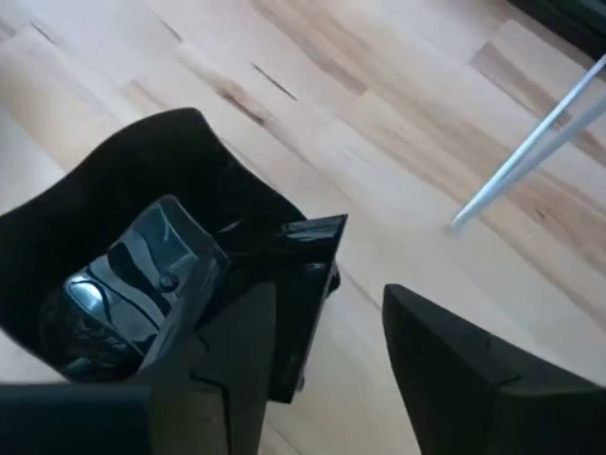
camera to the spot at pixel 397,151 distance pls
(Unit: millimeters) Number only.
198
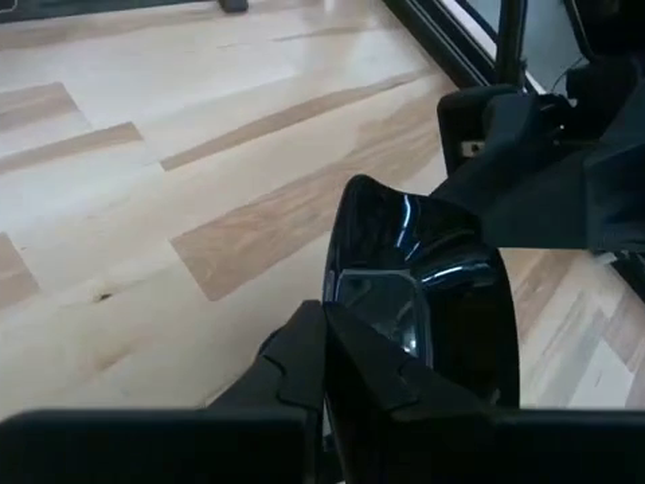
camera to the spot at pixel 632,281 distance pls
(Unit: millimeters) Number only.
496
